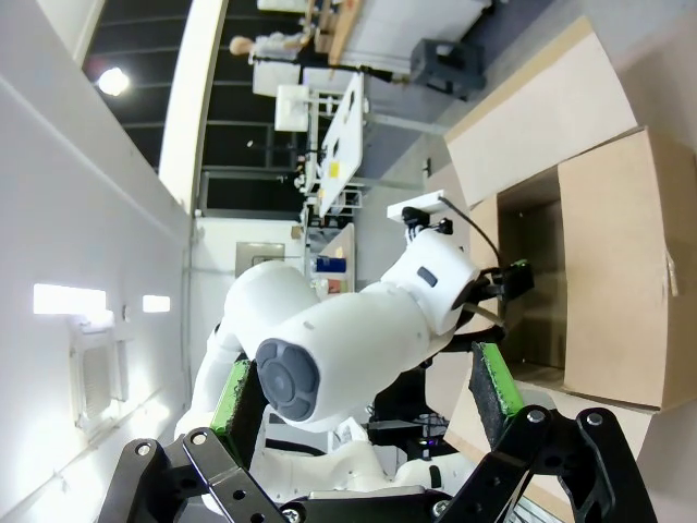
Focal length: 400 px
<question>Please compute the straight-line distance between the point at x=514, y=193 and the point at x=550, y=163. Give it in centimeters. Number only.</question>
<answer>10.1</answer>
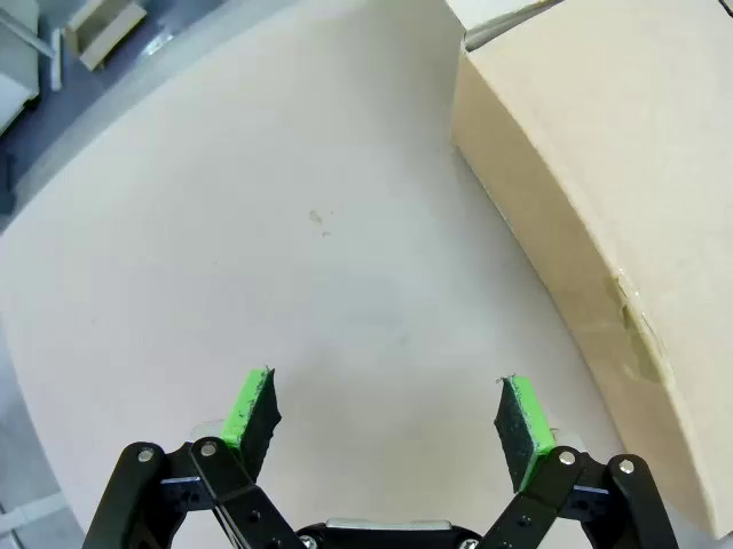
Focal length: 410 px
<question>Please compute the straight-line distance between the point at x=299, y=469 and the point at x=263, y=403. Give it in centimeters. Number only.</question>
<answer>11.7</answer>
